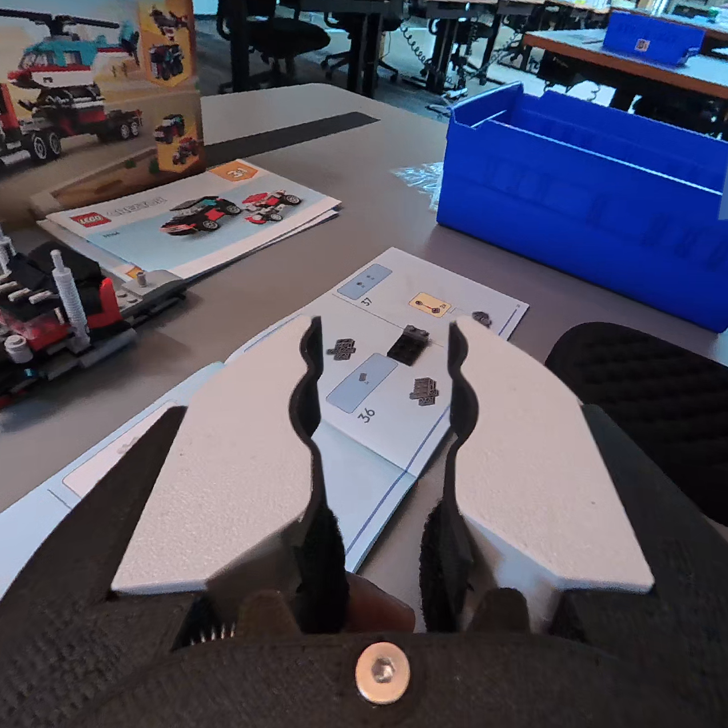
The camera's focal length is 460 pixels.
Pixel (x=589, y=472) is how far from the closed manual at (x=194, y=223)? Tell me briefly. I get 0.368 m.
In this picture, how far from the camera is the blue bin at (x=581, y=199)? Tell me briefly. Its depth is about 0.354 m.
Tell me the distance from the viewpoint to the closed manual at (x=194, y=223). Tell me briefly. About 0.374 m.
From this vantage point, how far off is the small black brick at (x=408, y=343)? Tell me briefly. Somewhere near 0.296 m.
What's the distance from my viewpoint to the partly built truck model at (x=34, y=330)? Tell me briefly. I'd say 0.218 m.
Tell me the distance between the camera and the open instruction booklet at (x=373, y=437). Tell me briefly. I'd say 0.238 m.
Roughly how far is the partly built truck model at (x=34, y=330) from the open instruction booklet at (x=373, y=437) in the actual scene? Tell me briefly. 0.165 m
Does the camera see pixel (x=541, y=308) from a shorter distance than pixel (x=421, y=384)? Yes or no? No
